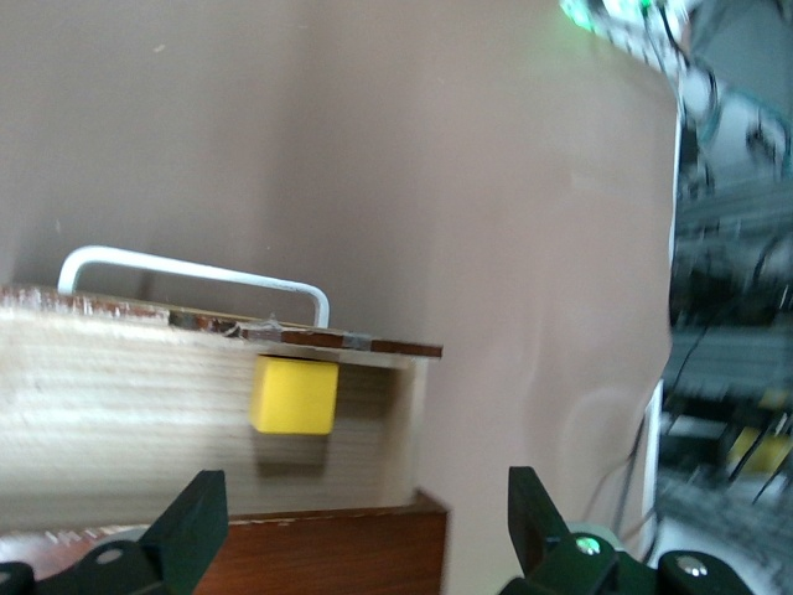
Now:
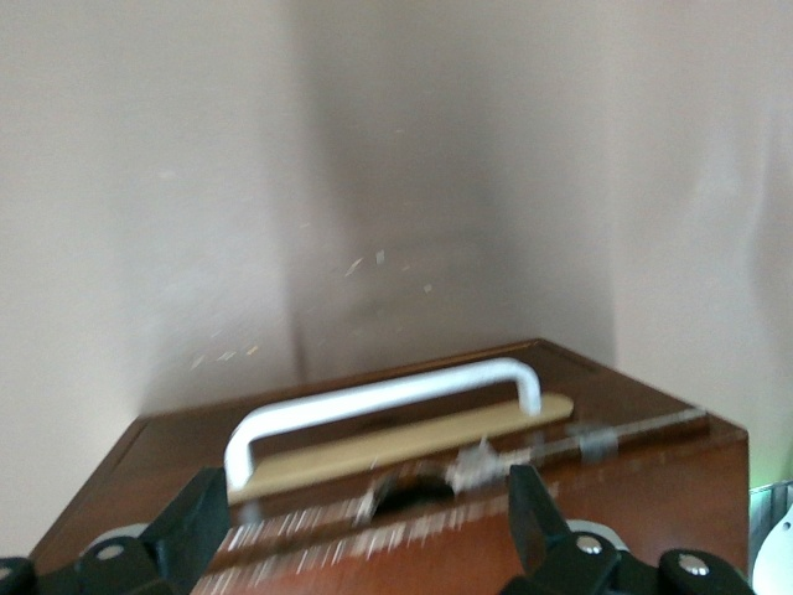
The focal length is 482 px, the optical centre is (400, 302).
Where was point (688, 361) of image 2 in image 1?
[470, 491]
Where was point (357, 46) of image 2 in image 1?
[251, 185]
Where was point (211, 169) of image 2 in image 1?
[102, 239]
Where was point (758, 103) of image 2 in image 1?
[538, 302]
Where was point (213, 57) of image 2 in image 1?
[135, 161]
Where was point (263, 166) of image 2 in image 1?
[147, 249]
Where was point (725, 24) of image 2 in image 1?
[519, 244]
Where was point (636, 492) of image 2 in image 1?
[355, 540]
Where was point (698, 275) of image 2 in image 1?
[485, 419]
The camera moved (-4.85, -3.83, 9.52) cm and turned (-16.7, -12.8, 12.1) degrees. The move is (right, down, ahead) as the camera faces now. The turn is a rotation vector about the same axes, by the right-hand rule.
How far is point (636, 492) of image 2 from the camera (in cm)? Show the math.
Same point in image 1: (355, 540)
Lens distortion: small
With the camera's turn undone = (355, 540) rotated by (16.7, 12.8, -12.1) degrees = (495, 379)
Parallax in x = 495 - 636 = -141 px
Pixels from centre = 495 - 400 = 95 px
Depth = (focal length * move right - pixels from centre * move ahead) / parallax = (482 * (-4.85) - 95 * 9.52) / (-141) = (-2337.7 - 904.4) / (-141) = -3242.1 / (-141) = 23.0 cm
